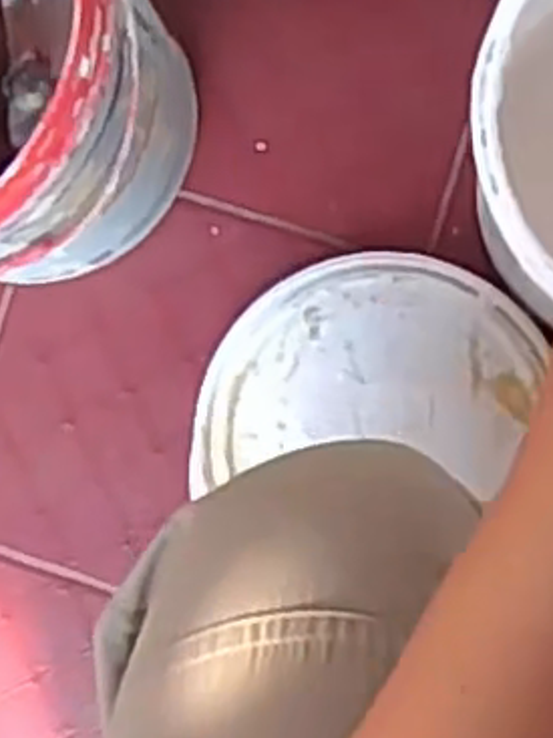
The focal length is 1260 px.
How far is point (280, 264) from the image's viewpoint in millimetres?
648

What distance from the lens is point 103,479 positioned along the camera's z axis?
65.4 cm

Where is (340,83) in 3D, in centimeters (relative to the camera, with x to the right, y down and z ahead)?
(3.2, -14.4, 62.2)

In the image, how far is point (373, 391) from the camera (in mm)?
616

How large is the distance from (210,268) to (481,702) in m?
0.412

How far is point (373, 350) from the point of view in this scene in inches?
24.13

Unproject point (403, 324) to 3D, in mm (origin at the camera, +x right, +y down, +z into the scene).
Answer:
(62, -22, 608)

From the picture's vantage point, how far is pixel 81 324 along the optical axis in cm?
65.7

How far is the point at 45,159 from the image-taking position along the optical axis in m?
0.466

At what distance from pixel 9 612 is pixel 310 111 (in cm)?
29.6

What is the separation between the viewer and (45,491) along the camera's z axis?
2.144ft

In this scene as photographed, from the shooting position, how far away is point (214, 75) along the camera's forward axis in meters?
0.638

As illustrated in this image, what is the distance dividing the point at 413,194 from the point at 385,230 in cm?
2.4

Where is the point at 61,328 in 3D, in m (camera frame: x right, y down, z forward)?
(-0.111, -0.022, 0.658)

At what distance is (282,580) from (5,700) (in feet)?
1.079

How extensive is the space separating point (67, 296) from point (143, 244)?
0.048 metres

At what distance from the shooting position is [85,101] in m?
0.468
